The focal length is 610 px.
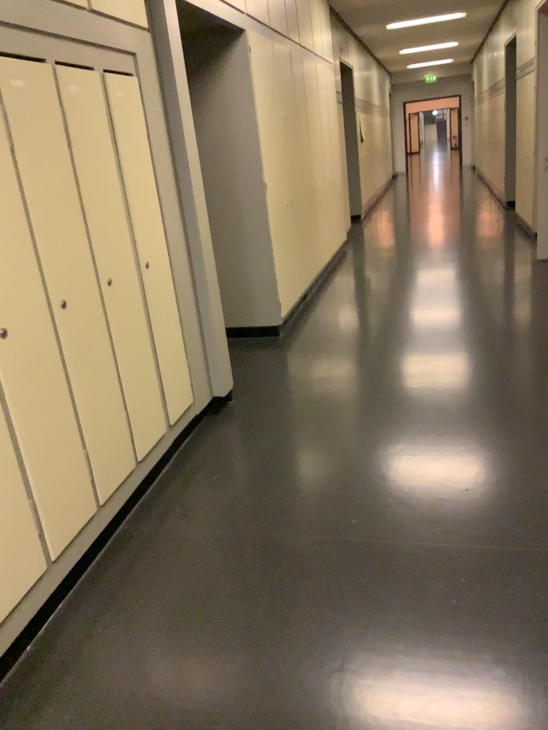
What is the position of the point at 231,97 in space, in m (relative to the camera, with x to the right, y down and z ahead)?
(-0.29, -1.80, 4.23)

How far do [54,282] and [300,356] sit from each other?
235 cm

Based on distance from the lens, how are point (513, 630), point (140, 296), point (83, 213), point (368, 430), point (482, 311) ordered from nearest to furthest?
point (513, 630)
point (83, 213)
point (140, 296)
point (368, 430)
point (482, 311)

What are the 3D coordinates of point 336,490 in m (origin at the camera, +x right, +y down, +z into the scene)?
(0.27, 0.56, 2.57)

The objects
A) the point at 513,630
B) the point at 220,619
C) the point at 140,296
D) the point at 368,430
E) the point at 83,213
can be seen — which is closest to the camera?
the point at 513,630

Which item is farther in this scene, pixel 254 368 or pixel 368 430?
pixel 254 368

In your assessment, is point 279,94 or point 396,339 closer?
point 396,339

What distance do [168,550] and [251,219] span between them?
2.79 meters

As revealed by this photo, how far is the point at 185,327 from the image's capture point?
3.13m

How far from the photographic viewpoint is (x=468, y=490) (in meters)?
2.44

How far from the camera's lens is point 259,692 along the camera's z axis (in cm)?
166

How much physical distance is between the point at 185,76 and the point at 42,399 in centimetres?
309

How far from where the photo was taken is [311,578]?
6.77ft

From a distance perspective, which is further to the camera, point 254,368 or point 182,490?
point 254,368

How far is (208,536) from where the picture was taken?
236cm

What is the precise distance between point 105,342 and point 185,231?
37.6 inches

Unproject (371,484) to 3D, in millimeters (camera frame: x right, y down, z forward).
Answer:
(415, 540, 2578)

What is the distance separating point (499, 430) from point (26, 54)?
2.45m

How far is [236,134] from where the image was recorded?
4281 millimetres

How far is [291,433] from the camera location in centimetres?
313

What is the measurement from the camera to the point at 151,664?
70.7 inches

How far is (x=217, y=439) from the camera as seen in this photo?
3158 mm

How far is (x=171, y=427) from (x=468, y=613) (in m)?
1.62
